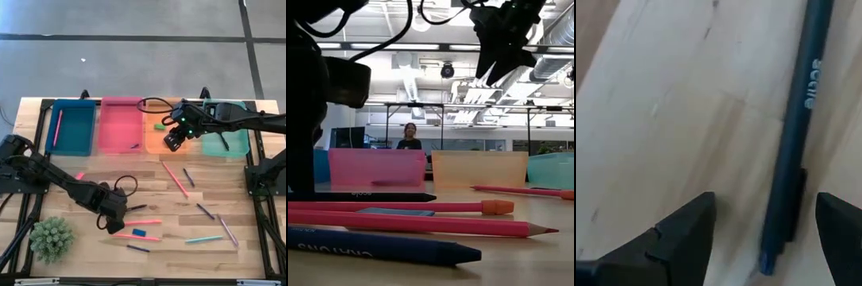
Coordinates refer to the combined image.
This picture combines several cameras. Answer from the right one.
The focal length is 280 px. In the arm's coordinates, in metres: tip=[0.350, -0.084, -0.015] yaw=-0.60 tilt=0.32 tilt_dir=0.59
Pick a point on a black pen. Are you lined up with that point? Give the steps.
Black pen: pixel (799, 129)
Spot straight below the gripper: (770, 207)
Offset right in the image ≈ 0.010 m
Offset up in the image ≈ 0.030 m
Image right, in the arm's axes = (cos(yaw), sin(yaw)) = (cos(-0.60), sin(-0.60)) = (0.825, -0.565)
Image up, in the arm's axes = (-sin(yaw), cos(yaw)) = (0.565, 0.825)
Move = offset right * image right + offset up * image up = 0.010 * (0.825, -0.565) + 0.030 * (0.565, 0.825) = (0.025, 0.019) m
New position = tip + move = (0.350, -0.084) + (0.025, 0.019) = (0.375, -0.065) m
Length of the move = sqrt(0.025^2 + 0.019^2) = 0.031 m
Lined up (within 0.02 m)? 0.031 >= 0.02, so no
